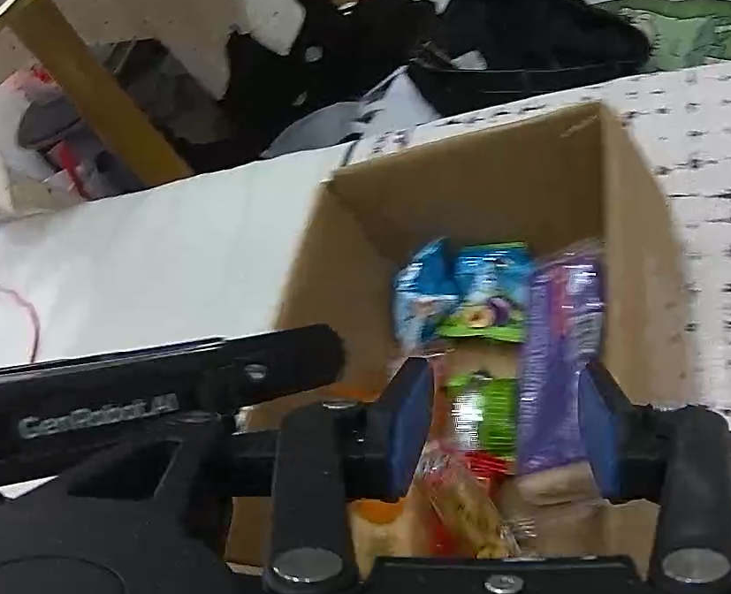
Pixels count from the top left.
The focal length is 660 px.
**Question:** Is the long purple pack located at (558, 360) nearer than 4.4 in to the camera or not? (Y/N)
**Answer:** N

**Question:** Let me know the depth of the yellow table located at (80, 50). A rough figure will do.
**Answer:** 89 cm

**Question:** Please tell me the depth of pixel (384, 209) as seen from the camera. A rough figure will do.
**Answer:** 35 cm

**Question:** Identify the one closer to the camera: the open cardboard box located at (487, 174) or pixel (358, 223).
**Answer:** the open cardboard box located at (487, 174)

